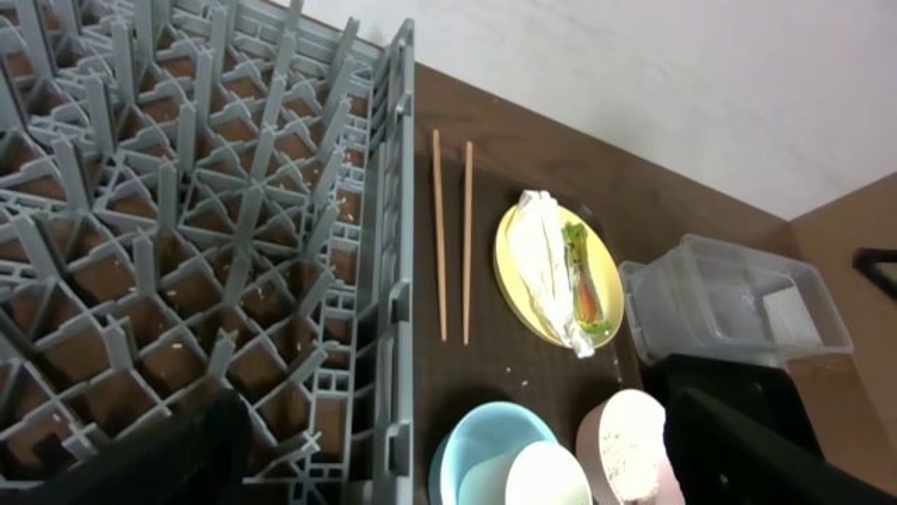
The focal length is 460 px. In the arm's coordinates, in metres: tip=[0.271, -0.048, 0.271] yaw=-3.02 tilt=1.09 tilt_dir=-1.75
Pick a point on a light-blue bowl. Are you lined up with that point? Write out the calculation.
Light-blue bowl: at (499, 427)
Spot straight below the gripper: (248, 492)
Error right in the picture ≈ 0.184 m
Error up in the picture ≈ 0.055 m
Picture right, in the arm's axes = (cos(yaw), sin(yaw)) = (cos(-3.02), sin(-3.02)) = (-0.993, -0.121)
Picture up, in the arm's axes = (-sin(yaw), cos(yaw)) = (0.121, -0.993)
Move = error right × picture right + error up × picture up = 0.184 × (-0.993, -0.121) + 0.055 × (0.121, -0.993) = (-0.176, -0.077) m
New position = tip + move = (0.271, -0.048) + (-0.176, -0.077) = (0.095, -0.125) m
Distance to move = √((-0.176)² + (-0.077)²) = 0.192 m
Lined up (within 0.02 m)? 0.192 ≥ 0.02, so no
